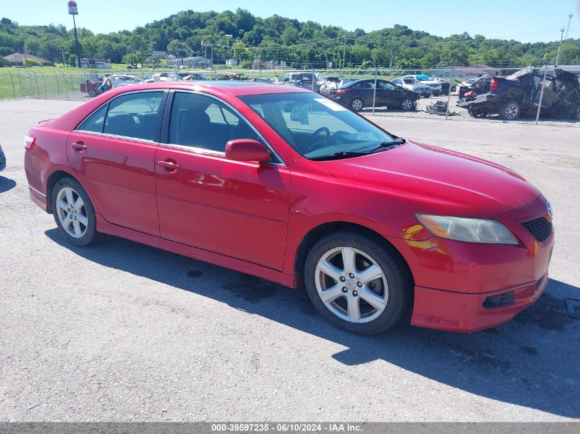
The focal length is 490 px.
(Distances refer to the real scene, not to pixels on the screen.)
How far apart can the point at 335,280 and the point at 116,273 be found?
2.12m

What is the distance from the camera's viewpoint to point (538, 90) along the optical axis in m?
17.8

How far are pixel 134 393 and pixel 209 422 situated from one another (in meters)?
0.51

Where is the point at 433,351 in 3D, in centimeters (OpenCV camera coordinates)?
(94, 88, 321)

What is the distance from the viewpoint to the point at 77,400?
2.70 meters

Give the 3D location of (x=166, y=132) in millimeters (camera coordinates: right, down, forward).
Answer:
(-1040, -710, 4117)

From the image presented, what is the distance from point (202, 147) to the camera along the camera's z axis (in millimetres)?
3914

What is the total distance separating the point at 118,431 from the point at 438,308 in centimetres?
193

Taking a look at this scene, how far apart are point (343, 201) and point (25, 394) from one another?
2180 mm

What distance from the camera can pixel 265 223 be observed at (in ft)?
11.7

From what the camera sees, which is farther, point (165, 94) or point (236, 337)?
point (165, 94)

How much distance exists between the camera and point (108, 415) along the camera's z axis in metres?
2.58

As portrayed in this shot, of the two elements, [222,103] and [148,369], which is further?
[222,103]

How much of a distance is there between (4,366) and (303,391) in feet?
6.03

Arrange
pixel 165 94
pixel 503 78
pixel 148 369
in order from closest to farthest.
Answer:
pixel 148 369 < pixel 165 94 < pixel 503 78

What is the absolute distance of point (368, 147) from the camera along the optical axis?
12.9 feet

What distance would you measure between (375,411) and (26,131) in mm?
15068

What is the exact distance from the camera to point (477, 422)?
2.54m

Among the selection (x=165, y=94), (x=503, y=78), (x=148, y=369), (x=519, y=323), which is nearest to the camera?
(x=148, y=369)

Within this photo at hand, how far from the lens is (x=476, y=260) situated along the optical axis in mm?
2867

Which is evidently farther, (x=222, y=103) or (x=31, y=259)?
(x=31, y=259)

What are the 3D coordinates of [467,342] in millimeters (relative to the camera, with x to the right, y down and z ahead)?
(1203, 853, 3324)

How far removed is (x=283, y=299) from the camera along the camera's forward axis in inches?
155
